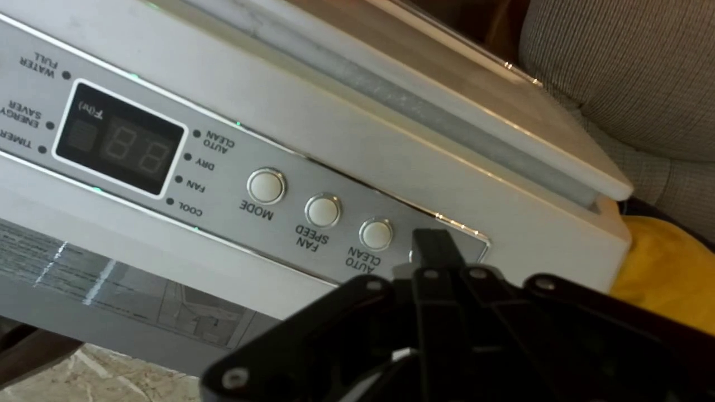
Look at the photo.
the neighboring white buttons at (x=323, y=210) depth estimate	6.8 inches.
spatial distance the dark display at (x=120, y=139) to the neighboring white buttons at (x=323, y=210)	3.3 inches.
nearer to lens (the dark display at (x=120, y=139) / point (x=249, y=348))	Point (x=249, y=348).
